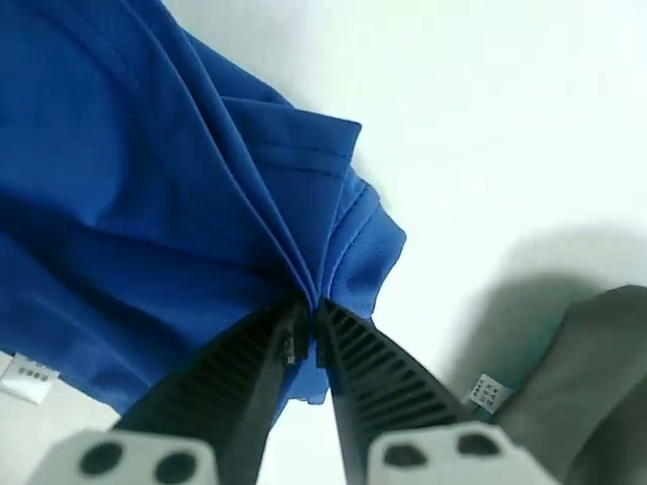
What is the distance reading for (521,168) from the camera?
0.189 meters

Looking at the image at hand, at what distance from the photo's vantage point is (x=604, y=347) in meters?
0.171

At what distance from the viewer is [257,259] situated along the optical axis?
15.0cm

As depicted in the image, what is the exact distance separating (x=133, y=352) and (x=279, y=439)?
0.294 ft

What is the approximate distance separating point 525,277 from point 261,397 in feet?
0.472

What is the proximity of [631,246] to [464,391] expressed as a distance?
98 mm

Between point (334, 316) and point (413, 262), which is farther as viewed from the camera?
point (413, 262)

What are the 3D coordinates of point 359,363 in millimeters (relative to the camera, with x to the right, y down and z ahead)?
(6, 27, 102)

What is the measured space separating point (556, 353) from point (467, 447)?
0.381ft

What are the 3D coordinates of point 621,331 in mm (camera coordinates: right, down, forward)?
(107, 33, 170)

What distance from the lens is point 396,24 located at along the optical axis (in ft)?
0.560

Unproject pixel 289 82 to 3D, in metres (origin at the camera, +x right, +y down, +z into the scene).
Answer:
(-0.016, -0.060, 0.171)

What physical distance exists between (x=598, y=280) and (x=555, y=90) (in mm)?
86

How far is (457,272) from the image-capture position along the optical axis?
19.7 centimetres

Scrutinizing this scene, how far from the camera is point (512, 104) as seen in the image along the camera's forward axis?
0.182 metres

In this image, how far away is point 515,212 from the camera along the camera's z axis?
0.193 m

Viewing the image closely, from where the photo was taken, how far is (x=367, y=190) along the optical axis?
0.168 metres

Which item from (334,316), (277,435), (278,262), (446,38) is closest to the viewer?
(334,316)

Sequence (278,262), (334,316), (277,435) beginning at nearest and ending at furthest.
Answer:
(334,316) → (278,262) → (277,435)

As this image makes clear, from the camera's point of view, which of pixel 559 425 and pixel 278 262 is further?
pixel 559 425

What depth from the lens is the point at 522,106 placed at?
18.3cm

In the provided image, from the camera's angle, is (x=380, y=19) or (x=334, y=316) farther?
(x=380, y=19)

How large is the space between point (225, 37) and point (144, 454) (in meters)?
0.143
